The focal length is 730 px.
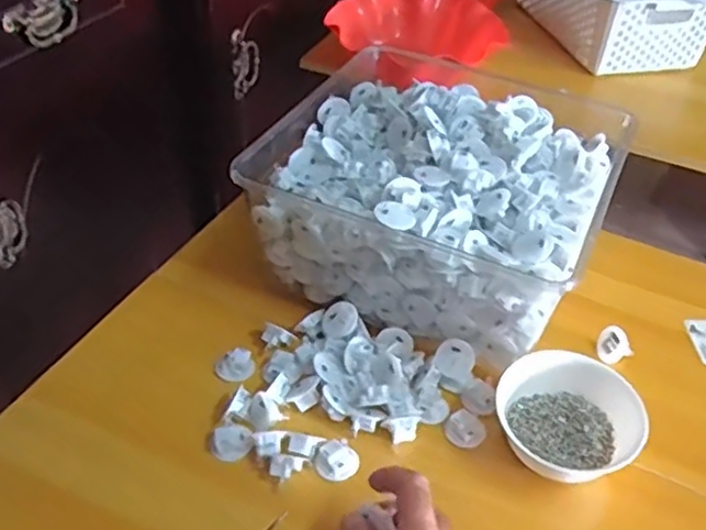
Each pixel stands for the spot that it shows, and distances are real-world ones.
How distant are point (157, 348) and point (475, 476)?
0.987 ft

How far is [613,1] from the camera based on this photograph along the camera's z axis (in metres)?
0.89

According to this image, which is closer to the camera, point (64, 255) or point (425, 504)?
point (425, 504)

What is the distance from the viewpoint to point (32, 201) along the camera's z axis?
2.467 ft

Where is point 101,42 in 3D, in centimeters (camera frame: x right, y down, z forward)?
(-25.1, -22.2, 73.9)

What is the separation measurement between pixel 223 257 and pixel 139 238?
19.2cm

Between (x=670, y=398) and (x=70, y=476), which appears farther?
(x=670, y=398)

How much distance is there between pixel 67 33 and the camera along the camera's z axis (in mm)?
700

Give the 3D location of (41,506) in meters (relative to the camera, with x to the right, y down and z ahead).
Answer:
(-0.232, 0.179, 0.553)

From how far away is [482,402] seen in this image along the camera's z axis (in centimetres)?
61.3

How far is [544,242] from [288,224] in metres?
0.22

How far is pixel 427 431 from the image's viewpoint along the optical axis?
1.941 feet

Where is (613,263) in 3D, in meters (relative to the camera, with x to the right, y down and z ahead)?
(0.274, -0.002, 0.755)

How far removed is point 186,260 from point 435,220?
0.28 metres

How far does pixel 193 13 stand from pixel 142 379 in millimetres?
421

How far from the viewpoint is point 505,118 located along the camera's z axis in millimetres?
656

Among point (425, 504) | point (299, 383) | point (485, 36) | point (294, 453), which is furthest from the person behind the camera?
point (485, 36)

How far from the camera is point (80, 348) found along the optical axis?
655 millimetres

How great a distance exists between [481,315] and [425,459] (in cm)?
12.5

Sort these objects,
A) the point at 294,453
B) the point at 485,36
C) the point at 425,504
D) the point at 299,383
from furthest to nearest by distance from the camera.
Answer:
the point at 485,36, the point at 299,383, the point at 294,453, the point at 425,504

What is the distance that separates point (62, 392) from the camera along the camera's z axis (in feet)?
2.00

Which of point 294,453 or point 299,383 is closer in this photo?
point 294,453

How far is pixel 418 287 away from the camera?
610mm
